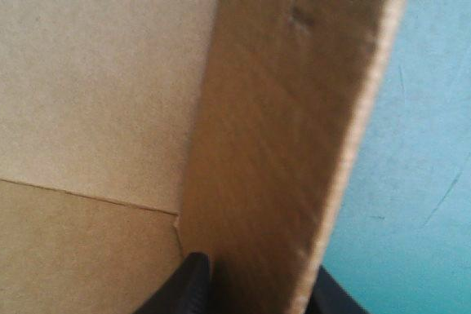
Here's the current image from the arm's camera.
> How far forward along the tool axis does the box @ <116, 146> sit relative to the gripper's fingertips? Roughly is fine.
Approx. 0.07 m.
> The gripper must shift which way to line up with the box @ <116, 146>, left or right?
Left.
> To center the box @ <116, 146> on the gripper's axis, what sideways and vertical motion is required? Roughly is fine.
Left by 0.06 m and up by 0.02 m.
